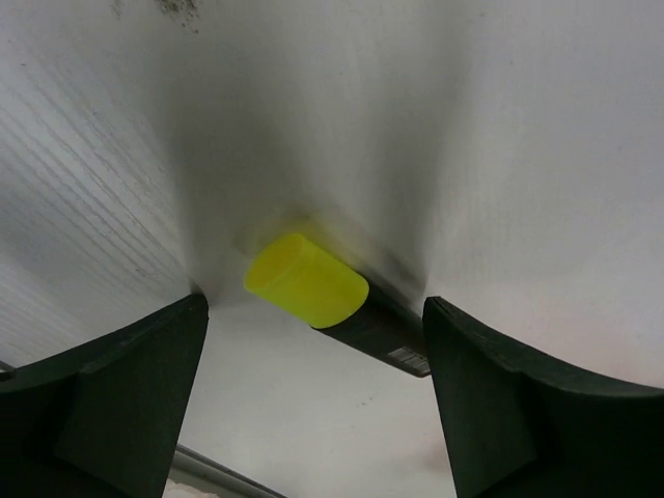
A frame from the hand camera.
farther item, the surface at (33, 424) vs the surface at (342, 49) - The surface at (342, 49)
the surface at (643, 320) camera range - 7.5 inches
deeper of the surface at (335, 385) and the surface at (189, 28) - The surface at (335, 385)
